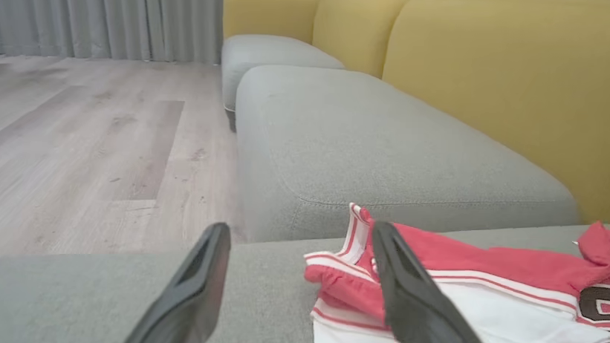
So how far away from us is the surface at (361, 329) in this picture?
About 24.7 cm.
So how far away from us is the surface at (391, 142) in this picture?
About 68.4 cm.
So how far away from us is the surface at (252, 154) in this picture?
About 80.9 cm.
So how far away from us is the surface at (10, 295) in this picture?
About 25.4 cm.
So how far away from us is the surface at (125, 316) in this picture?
About 24.4 cm.
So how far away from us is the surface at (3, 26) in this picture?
About 287.7 cm.
